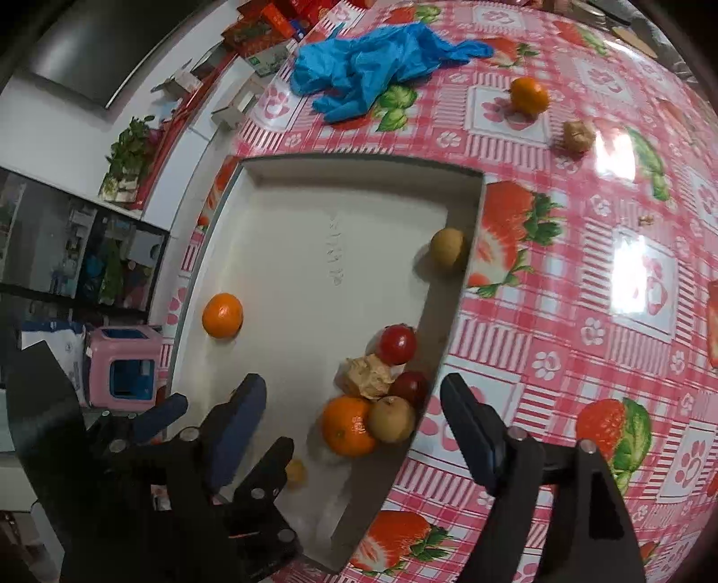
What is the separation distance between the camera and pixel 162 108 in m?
1.007

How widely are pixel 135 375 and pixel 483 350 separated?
1.454 meters

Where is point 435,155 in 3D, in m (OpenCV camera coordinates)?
(0.064, -0.116, 0.183)

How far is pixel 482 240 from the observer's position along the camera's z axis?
0.163 meters

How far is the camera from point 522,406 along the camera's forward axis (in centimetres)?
13.8

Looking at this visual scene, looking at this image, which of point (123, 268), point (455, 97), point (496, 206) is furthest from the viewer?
point (123, 268)

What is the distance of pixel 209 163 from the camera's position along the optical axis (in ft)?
4.032

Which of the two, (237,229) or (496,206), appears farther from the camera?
(237,229)

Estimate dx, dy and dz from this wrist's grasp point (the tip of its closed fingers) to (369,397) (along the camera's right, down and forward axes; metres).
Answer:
(0.009, 0.014, 0.020)

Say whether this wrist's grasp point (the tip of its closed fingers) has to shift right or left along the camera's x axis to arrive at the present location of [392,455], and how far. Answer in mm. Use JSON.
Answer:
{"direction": "right", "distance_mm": 25}

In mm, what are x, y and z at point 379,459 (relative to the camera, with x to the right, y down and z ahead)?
(18, 102, 163)

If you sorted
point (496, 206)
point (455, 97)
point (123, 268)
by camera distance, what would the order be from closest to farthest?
point (496, 206) → point (455, 97) → point (123, 268)

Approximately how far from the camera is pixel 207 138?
45.54 inches

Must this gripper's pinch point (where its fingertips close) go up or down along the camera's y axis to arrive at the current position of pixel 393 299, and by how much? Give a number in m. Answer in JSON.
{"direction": "up", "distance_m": 0.041}

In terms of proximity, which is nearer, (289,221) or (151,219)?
(289,221)

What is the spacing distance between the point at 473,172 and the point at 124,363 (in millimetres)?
1441

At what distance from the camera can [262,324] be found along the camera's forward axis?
21.3 centimetres

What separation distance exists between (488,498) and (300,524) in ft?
0.492

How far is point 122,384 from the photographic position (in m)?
0.921

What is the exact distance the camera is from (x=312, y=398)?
18.7cm

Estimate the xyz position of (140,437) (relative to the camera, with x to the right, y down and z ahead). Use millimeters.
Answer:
(-139, 86, 127)

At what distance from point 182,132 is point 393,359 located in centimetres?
154.8

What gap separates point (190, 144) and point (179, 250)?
577 millimetres

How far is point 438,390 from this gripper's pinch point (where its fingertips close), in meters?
0.063

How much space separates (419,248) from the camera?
175 millimetres

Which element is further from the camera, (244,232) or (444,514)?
(244,232)

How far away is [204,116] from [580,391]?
1713 millimetres
